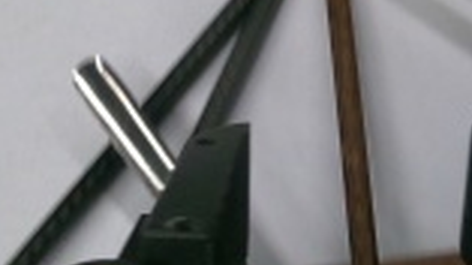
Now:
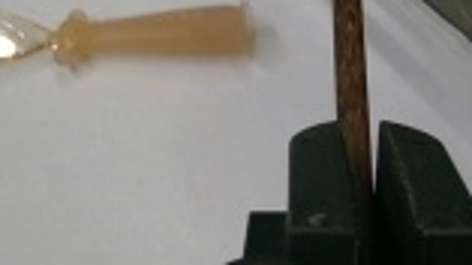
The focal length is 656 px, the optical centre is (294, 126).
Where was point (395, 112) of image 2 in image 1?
out of view
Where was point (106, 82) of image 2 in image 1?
out of view
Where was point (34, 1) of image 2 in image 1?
out of view
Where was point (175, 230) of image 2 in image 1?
out of view
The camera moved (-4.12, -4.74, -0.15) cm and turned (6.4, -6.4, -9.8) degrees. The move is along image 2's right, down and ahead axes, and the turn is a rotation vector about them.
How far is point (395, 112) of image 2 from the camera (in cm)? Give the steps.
Match in image 1: out of view, so can't triangulate
Estimated depth ≈ 23.1 cm
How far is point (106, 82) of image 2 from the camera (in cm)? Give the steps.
Match in image 1: out of view, so can't triangulate
Estimated depth ≈ 25.8 cm
